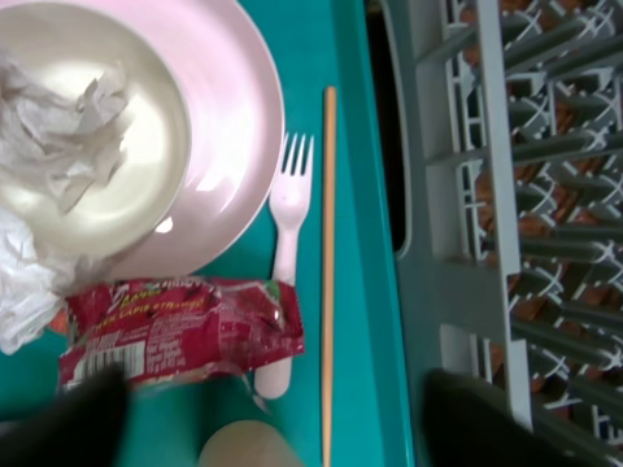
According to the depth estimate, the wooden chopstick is 25.7 cm from the camera.
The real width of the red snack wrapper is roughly 4.7 cm.
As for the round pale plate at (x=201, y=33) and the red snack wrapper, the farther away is the round pale plate.
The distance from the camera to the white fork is 25.4 cm.
